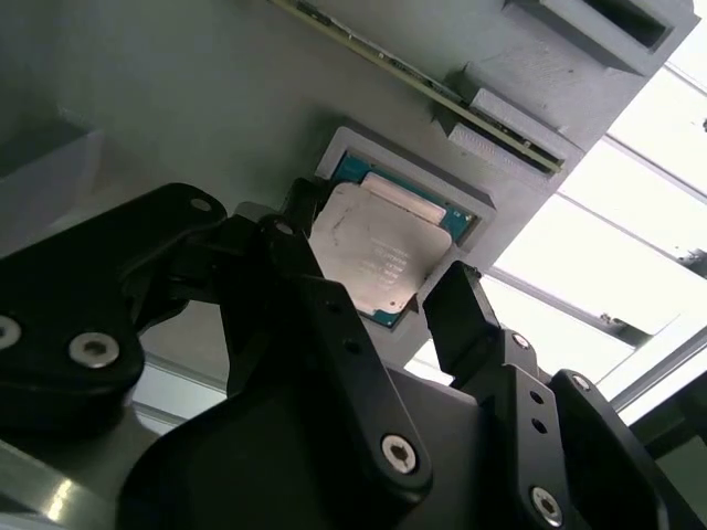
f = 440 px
camera range to point (489, 54): 5.0 inches.
nearer to lens (the long thin memory stick near (420, 83) / the cpu near (373, 252)): The long thin memory stick.
larger camera distance point (200, 370) or point (639, 134): Point (200, 370).
point (447, 133) camera depth: 4.6 inches.
